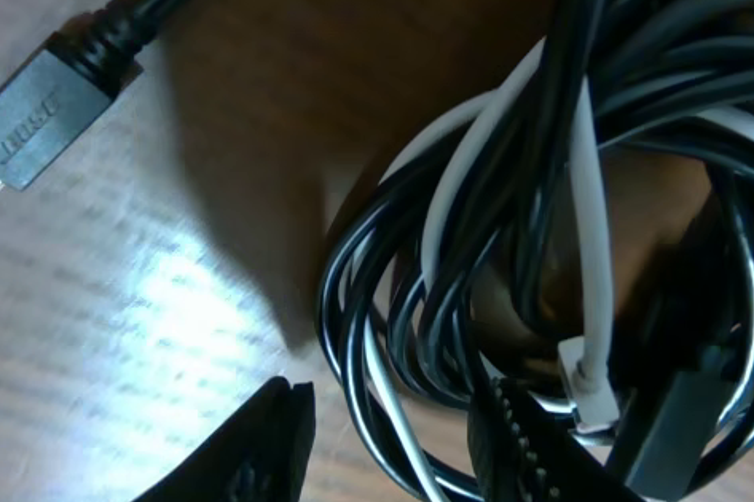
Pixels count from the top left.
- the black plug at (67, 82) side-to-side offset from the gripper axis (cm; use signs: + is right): -4.4
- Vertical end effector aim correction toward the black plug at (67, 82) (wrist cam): up
